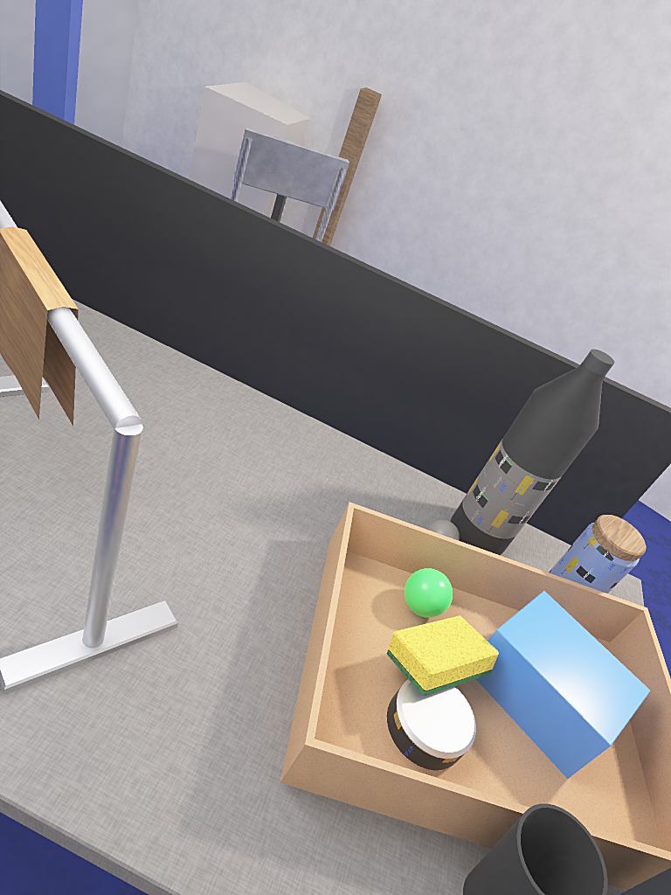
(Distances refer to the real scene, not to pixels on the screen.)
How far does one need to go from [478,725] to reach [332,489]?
352 mm

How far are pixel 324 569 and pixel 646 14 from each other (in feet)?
8.430

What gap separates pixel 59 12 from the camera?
2047 mm

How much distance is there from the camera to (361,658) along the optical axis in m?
0.673

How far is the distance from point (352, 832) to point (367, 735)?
88mm

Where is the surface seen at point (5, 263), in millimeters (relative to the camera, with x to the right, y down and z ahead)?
(-285, -159, 539)

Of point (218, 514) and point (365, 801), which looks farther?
point (218, 514)

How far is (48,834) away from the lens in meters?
0.484

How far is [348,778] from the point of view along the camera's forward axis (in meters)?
0.530

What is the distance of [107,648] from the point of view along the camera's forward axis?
580 mm

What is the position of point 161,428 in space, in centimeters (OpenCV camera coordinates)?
(-23.7, -2.5, 84.6)

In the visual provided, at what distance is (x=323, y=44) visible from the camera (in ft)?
9.802

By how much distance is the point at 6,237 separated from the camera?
535 millimetres

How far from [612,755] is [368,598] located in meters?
0.314

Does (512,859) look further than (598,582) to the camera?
No

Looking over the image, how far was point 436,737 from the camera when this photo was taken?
0.592m

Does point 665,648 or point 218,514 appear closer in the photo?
point 218,514
